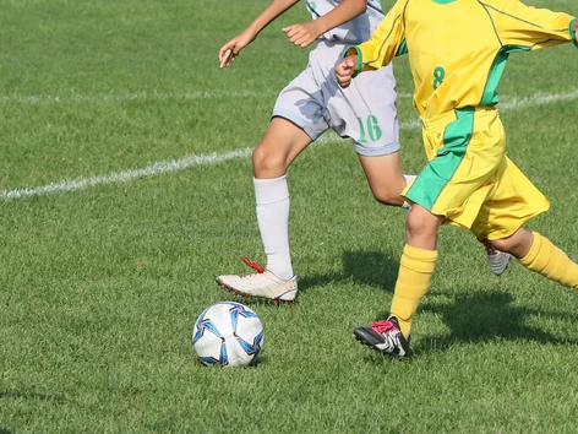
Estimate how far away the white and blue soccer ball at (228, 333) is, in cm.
1184.4
